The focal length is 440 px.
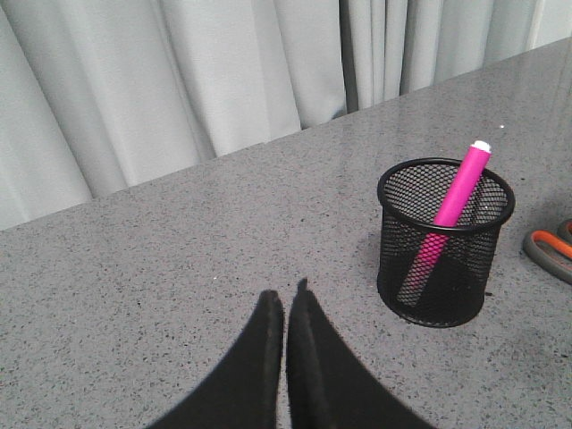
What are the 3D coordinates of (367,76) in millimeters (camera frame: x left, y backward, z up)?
(-118, -642, 175)

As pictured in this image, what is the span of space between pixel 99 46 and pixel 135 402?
1.033 ft

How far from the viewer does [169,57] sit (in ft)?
1.62

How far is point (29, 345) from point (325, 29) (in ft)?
1.60

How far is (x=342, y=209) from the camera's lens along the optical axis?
1.503 feet

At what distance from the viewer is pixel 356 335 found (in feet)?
1.07

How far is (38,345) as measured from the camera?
34.0 cm

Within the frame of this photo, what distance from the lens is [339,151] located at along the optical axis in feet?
1.83

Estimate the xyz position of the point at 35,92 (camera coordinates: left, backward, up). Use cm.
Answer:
(23.9, -42.4, 9.9)

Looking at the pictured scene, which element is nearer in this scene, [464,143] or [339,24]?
[464,143]

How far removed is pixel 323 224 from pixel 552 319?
204 mm

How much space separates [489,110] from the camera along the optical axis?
618 millimetres

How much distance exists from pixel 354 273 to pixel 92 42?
12.64 inches

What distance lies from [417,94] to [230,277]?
1.482 feet

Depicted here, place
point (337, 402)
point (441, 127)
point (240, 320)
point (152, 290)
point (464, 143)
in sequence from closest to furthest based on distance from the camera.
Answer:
point (337, 402) → point (240, 320) → point (152, 290) → point (464, 143) → point (441, 127)

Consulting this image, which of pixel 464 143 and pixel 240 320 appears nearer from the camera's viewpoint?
pixel 240 320

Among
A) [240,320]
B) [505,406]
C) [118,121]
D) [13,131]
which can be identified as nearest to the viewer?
[505,406]

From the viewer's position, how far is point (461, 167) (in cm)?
31.3

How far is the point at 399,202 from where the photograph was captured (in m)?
0.33

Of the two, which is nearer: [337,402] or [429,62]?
[337,402]

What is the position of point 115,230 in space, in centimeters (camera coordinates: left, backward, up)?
(17.5, -45.3, -3.4)

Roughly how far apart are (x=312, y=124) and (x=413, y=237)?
15.91 inches

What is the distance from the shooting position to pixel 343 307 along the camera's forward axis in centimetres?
34.9
